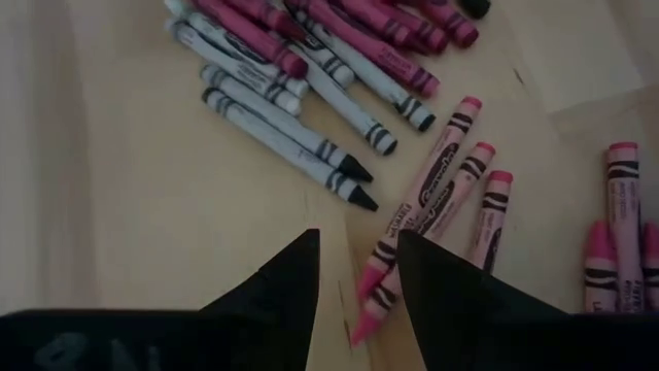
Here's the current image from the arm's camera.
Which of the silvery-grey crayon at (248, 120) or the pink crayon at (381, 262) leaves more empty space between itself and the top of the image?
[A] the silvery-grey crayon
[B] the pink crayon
[B]
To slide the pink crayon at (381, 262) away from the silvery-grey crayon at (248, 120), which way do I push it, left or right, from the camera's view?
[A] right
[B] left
[A]
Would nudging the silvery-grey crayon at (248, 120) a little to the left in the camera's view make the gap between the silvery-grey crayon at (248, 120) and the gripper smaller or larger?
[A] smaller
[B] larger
[B]
